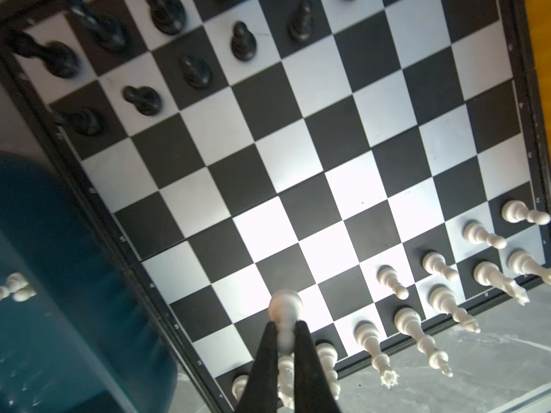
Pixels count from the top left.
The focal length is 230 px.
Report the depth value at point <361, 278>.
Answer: Depth: 7.0in.
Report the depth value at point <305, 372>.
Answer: Depth: 2.6in.
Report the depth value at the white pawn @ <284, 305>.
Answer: Depth: 3.9in.
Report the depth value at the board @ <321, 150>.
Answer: Depth: 6.2in.
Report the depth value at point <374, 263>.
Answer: Depth: 6.9in.
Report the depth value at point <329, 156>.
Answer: Depth: 6.2in.
